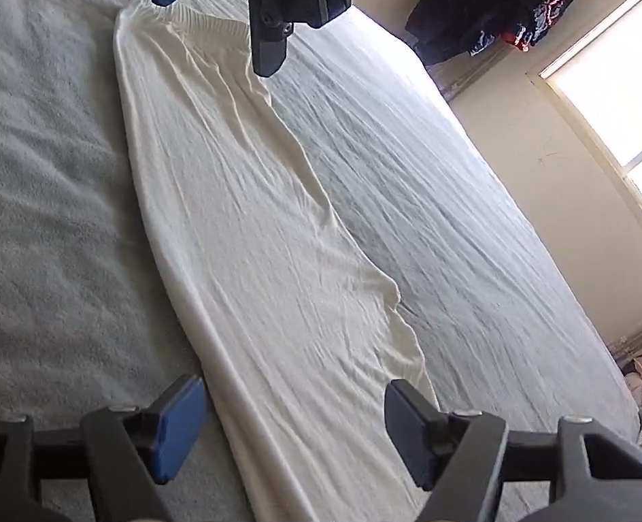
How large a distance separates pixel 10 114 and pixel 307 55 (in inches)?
21.24

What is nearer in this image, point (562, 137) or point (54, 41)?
point (54, 41)

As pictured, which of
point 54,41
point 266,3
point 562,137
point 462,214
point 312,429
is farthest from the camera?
point 562,137

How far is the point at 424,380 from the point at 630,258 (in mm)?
2445

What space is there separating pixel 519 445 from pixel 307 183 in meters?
0.30

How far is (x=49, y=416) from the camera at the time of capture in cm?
13.5

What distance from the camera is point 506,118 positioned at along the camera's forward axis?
2.59m

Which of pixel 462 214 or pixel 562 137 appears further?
pixel 562 137

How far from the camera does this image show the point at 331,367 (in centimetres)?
26.2

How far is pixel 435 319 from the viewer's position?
43.5 cm

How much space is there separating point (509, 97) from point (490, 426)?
111.83 inches

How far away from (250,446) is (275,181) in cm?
19.5

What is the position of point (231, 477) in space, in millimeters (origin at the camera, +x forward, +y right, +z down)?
(174, -32, 80)

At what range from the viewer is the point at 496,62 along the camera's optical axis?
8.499 ft

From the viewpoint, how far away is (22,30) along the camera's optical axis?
0.747 feet

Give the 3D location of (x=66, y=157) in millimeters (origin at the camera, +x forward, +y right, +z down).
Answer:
(206, -115, -47)

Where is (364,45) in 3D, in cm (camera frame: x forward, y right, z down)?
(117.1, 11.2, -52.9)

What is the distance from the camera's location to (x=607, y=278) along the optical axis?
2.29m

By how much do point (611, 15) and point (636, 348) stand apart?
5.875 feet

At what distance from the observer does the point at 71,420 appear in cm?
14.0

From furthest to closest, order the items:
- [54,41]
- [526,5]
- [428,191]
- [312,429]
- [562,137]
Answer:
[562,137], [526,5], [428,191], [54,41], [312,429]

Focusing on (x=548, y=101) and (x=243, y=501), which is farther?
(x=548, y=101)

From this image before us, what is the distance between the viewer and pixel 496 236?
929 millimetres
